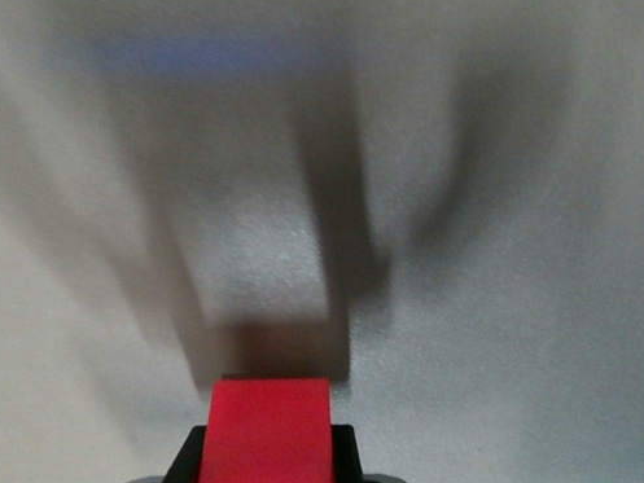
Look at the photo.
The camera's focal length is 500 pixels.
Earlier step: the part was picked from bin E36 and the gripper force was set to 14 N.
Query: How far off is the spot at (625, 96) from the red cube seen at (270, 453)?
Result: roughly 126 mm
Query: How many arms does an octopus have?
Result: An octopus has eight arms.
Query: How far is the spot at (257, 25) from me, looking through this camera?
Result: roughly 108 mm
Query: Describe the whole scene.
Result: A bright red block with black parts on either side is at the bottom of the view. Behind it is a plain greyish surface crossed by soft, dark shadows. There is a faint blue smear near the top left.
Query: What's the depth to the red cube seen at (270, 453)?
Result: roughly 134 mm
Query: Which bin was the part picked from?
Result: Bin E36.
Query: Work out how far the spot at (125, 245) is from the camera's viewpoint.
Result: roughly 135 mm
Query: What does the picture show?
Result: A red block sits at the bottom edge, with black parts beside it, in front of a plain grey surface with blurry shadows.
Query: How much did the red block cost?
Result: Can't tell from a photo.
